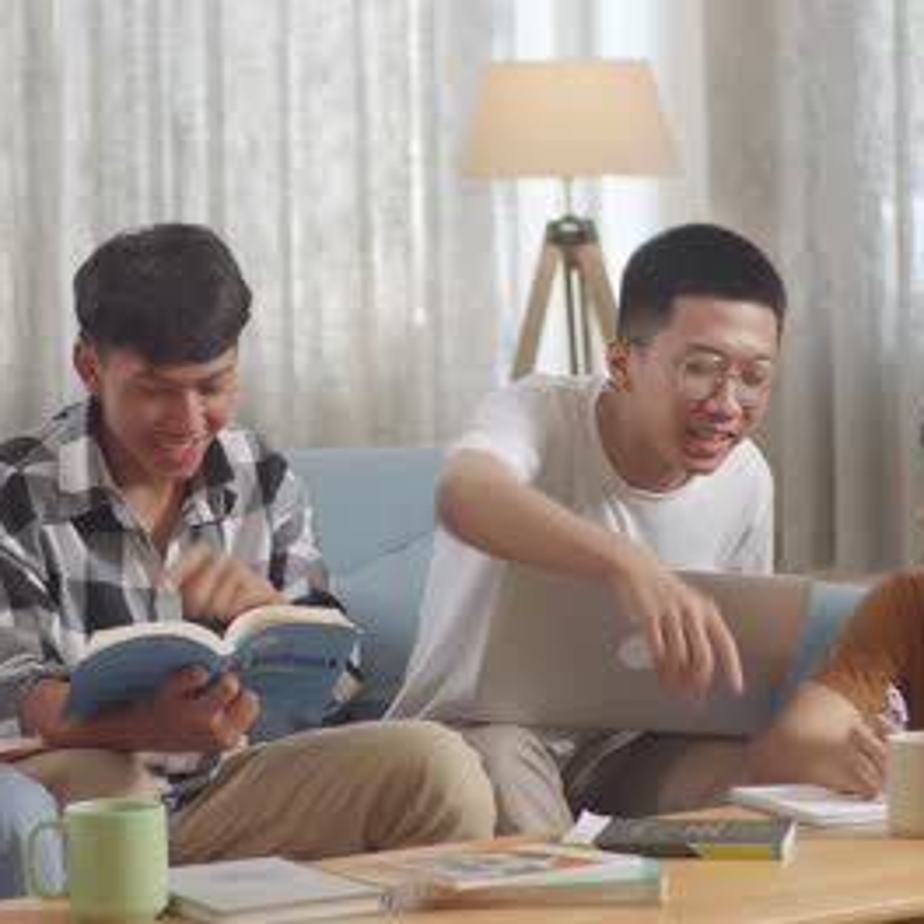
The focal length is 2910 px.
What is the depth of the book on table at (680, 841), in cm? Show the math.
Edges: (591, 839), (794, 839)
Real size ~ 16.4 cm
Apparent size = 794 - 591 = 203 px
Depth = focal length * real size / apparent size = 2910 * 16.4 / 203 = 235.1 cm
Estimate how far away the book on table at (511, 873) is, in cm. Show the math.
Edges: (360, 875), (662, 869)
Real size ~ 22.6 cm
Apparent size = sqrt((662 - 360)**2 + (875 - 869)**2) = 302 px
Depth = focal length * real size / apparent size = 2910 * 22.6 / 302 = 217.8 cm
